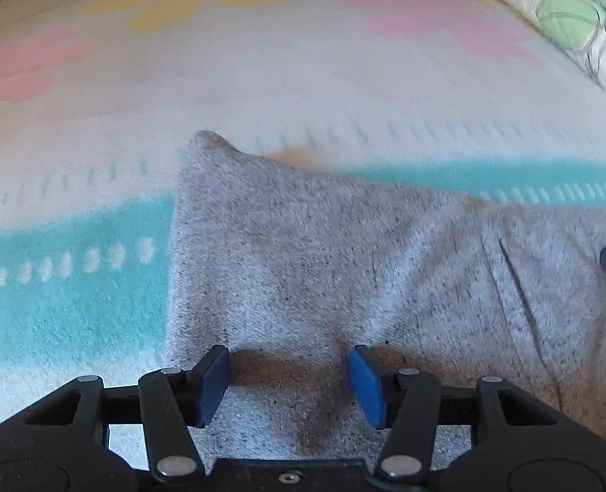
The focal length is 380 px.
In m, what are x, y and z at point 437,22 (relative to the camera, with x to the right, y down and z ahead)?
(0.169, -0.283, 0.399)

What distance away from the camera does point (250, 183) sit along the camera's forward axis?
19.7cm

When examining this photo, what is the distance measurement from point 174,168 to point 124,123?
0.076m

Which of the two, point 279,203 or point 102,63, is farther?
point 102,63

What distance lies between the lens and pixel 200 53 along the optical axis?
0.327 m

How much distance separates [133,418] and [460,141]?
28.8 centimetres

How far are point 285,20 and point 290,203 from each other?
281 millimetres

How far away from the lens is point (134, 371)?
172 mm

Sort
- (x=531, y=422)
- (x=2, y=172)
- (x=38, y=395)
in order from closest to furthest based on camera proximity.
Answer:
(x=531, y=422)
(x=38, y=395)
(x=2, y=172)

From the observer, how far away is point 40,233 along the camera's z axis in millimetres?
211

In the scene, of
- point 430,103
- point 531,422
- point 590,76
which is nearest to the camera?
point 531,422

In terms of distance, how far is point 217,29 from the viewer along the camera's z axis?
0.343 metres

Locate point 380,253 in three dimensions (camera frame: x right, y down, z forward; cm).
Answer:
(3.6, 0.3, 17.5)

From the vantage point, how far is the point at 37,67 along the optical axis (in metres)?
0.302

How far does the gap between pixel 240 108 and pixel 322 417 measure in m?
0.235

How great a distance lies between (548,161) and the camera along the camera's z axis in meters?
0.278

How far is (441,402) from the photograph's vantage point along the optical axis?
91mm

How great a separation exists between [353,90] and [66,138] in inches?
9.60

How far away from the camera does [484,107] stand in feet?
1.024

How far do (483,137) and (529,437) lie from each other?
0.281m

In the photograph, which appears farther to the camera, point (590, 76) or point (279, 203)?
point (590, 76)

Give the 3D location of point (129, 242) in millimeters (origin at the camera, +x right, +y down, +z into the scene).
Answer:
(-104, -3, 215)
